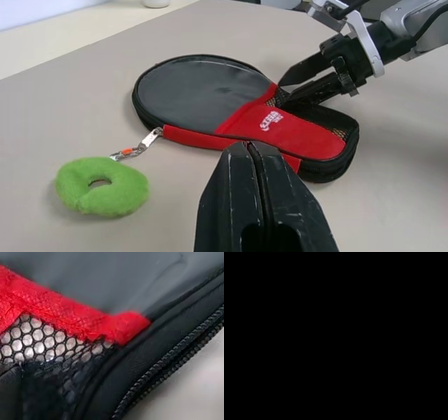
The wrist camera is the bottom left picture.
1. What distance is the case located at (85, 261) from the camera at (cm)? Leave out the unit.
11.4
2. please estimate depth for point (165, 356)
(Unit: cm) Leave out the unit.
9.7
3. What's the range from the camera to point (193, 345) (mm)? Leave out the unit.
100
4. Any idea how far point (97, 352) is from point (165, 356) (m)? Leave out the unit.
0.020
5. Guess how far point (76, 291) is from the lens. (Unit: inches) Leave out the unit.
4.3
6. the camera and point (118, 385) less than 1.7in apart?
nope
